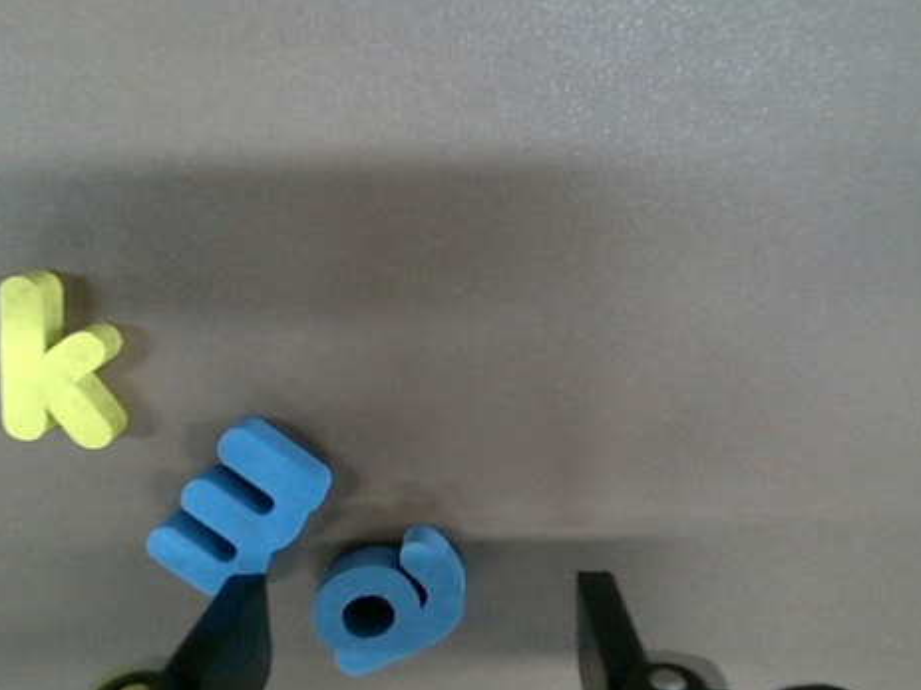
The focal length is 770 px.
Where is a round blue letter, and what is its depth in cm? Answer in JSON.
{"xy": [390, 599], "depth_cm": 15.8}
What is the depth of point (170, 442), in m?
0.160
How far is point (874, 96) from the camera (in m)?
0.141
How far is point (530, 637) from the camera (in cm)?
16.9
